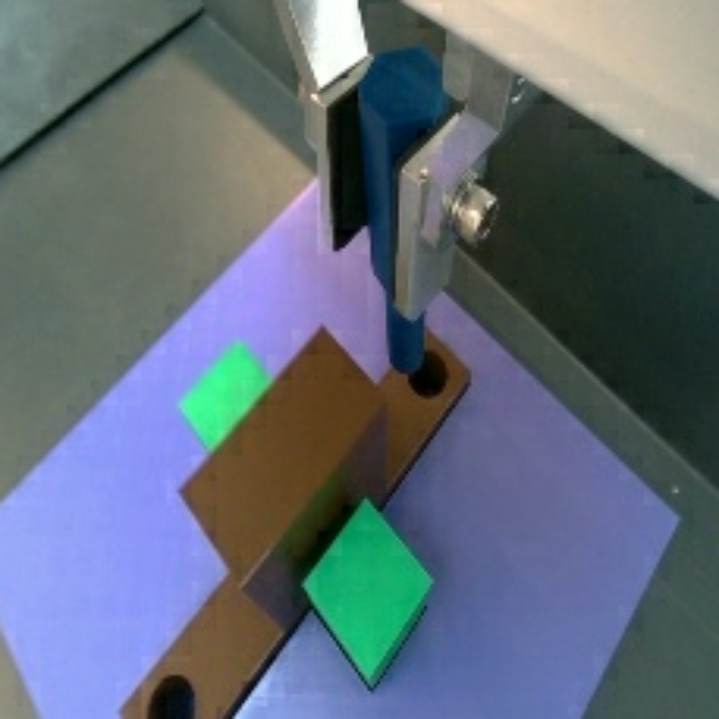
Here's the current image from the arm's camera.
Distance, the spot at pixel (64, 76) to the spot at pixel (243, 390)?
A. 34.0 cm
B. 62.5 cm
A.
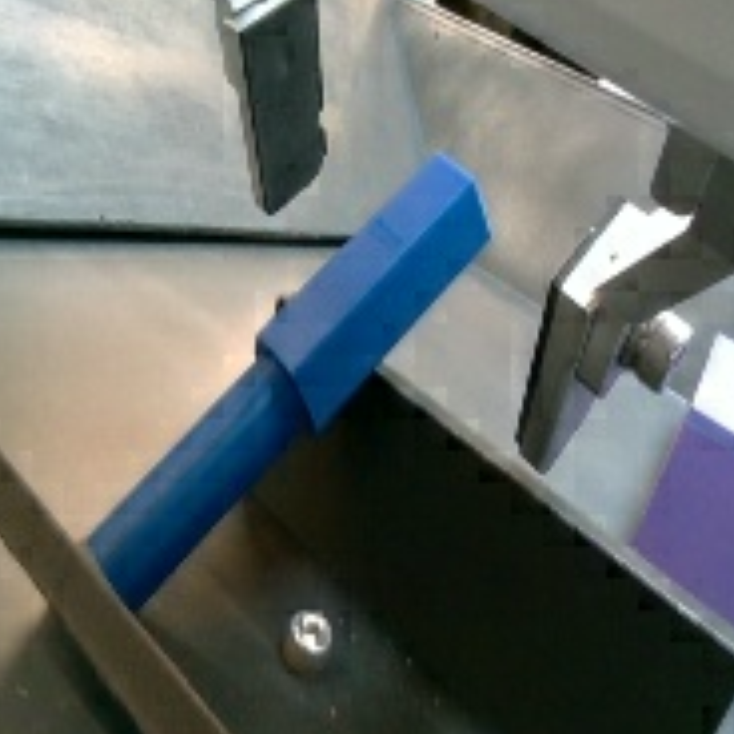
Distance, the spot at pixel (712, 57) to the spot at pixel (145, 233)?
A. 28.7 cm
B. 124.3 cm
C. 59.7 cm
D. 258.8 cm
A.
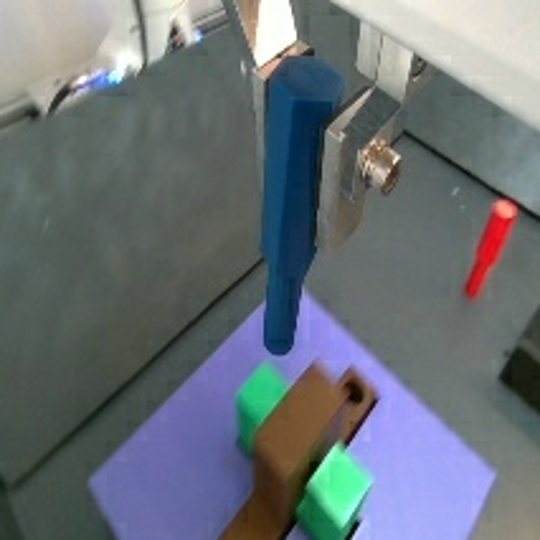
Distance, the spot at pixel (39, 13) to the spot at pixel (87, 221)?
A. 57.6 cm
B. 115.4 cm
A.
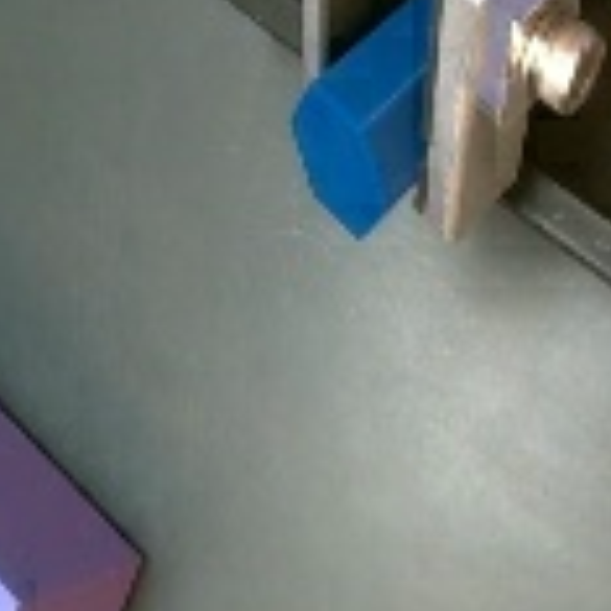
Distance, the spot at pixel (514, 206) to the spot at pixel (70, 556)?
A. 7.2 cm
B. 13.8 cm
B.
